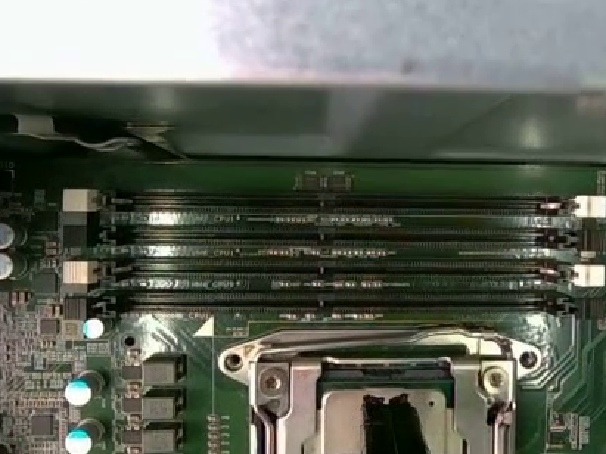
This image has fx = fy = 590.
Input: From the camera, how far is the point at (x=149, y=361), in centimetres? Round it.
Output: ~18 cm
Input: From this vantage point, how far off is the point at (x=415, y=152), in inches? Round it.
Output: ~7 in
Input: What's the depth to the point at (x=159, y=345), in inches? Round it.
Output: ~7 in
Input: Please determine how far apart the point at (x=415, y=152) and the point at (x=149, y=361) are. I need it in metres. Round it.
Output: ~0.10 m
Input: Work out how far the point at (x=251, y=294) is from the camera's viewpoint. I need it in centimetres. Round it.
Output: ~19 cm
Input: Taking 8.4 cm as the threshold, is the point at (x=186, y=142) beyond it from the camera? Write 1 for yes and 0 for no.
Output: 1
